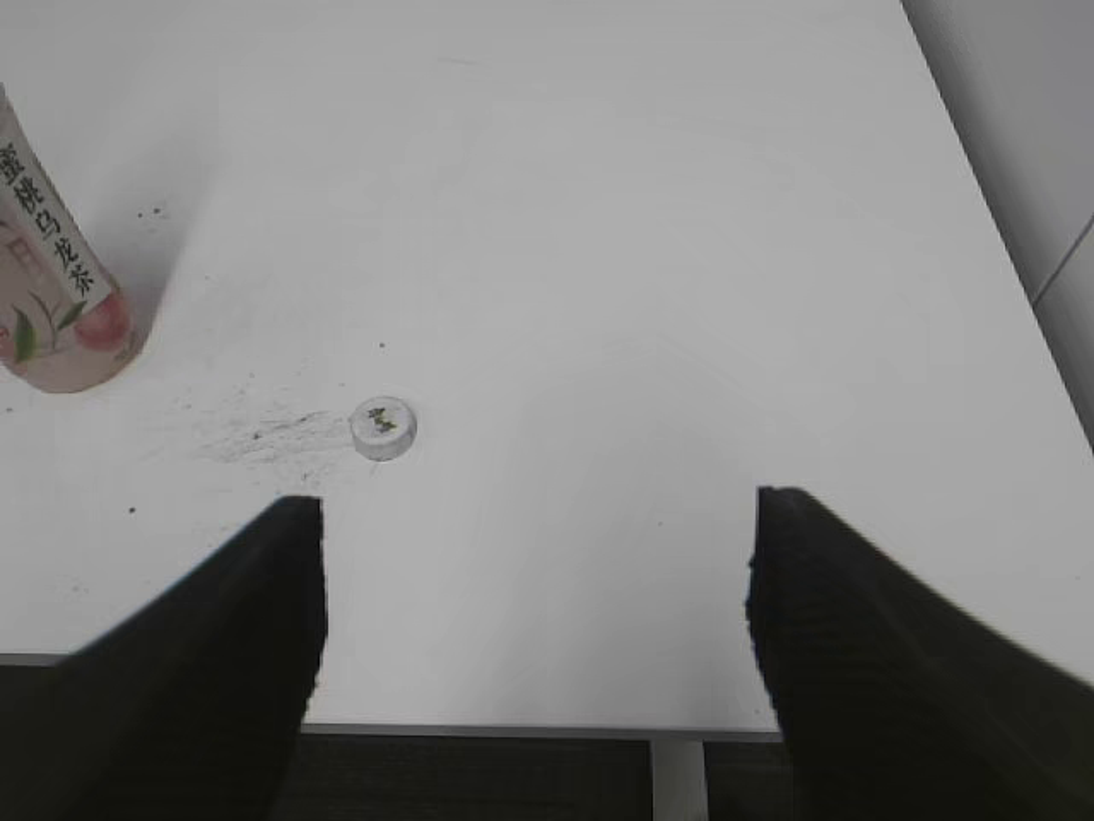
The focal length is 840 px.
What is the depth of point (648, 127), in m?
0.53
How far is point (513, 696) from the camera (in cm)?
33.0
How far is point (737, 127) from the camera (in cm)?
53.3
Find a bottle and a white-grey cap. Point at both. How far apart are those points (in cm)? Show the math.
Bottle: pixel (65, 329), depth ≈ 38.7 cm
White-grey cap: pixel (382, 426), depth ≈ 39.0 cm
Gap across the image ≈ 15.0 cm
Depth gap = 39.0 − 38.7 = 0.3 cm
Total distance = √(gap across the image² + depth gap²) = √(15.0² + 0.3²) = 15.0 cm
